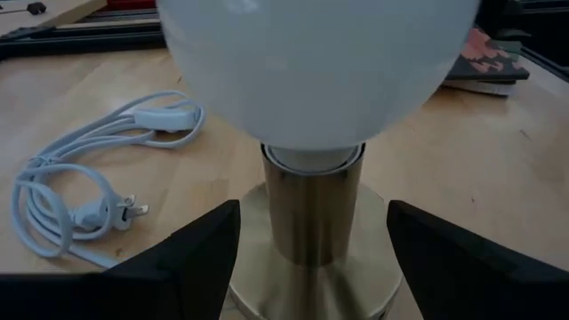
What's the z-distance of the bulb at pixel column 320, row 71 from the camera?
0.057 m.
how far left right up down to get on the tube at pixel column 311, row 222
0.000 m to the left; 0.004 m down.
